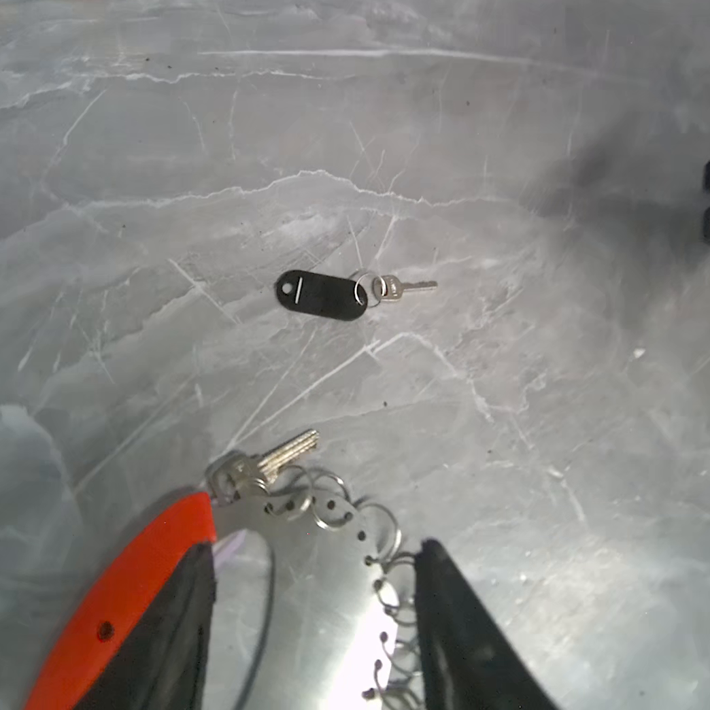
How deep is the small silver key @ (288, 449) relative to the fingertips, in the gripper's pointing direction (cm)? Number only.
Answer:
10.4
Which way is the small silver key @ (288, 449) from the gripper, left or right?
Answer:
left
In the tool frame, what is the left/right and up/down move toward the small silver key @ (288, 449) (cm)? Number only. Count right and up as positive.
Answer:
[-1.2, -6.6]
